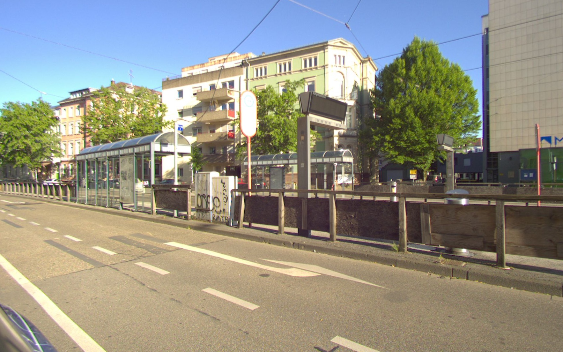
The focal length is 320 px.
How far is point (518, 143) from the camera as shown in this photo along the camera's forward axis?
3207 cm

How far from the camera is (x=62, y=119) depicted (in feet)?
200

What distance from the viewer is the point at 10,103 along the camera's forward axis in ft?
172

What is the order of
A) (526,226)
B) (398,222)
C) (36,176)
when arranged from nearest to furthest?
(526,226) → (398,222) → (36,176)

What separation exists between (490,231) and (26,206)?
20.9 m

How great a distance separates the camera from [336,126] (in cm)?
802

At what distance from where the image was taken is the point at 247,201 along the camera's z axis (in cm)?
833

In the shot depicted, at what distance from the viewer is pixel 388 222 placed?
576cm

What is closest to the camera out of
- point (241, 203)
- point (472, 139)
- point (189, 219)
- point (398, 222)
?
point (398, 222)

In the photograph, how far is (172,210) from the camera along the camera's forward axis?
10.5 m

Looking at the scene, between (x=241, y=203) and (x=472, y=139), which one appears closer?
(x=241, y=203)

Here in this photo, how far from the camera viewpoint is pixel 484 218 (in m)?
4.77

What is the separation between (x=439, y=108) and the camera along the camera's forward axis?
27451 mm

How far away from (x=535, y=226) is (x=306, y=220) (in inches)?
155

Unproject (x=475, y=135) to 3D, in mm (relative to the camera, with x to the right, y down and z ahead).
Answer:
(20385, -4180, 33343)

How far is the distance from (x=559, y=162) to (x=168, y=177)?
1765 inches

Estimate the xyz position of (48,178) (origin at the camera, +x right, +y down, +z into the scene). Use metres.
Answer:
(-46.15, 0.40, 63.13)

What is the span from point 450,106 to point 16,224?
31.0 meters

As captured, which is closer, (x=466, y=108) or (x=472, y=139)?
(x=466, y=108)

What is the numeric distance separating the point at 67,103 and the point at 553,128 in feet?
237

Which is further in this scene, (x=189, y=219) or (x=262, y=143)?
(x=262, y=143)

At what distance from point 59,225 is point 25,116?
57.3 metres

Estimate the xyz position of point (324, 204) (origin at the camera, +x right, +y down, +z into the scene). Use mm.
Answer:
(900, 577, 6663)
